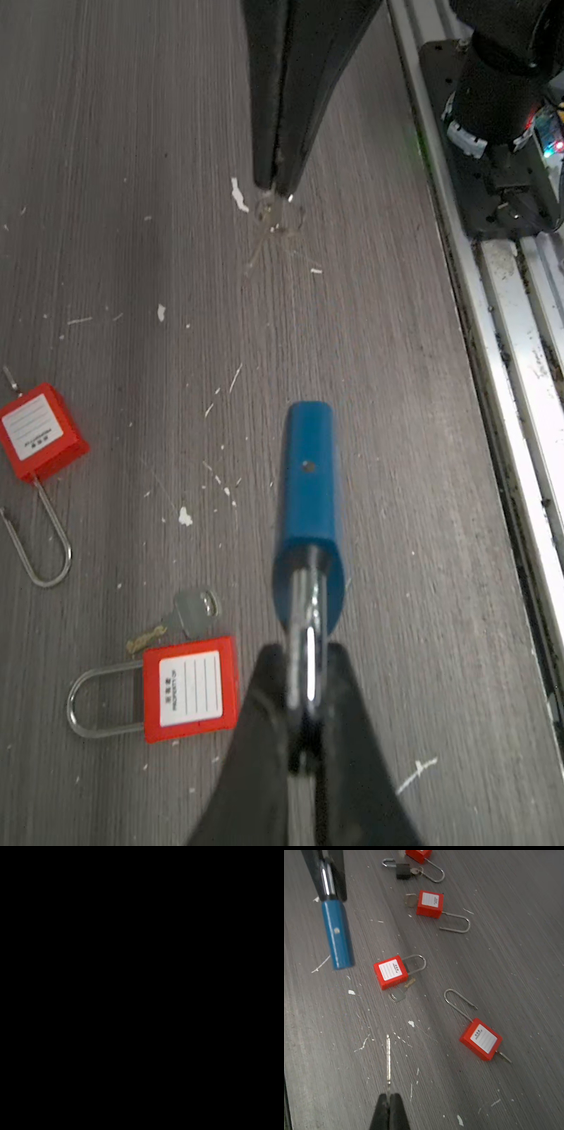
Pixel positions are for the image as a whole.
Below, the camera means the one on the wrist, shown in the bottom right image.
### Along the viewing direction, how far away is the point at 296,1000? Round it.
Around 10 in.

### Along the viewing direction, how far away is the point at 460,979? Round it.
Around 13 in.

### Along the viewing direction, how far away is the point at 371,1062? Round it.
Around 10 in.

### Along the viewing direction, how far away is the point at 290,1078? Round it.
Around 9 in.

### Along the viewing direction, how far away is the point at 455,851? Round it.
Around 18 in.

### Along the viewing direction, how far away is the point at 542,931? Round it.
Around 16 in.

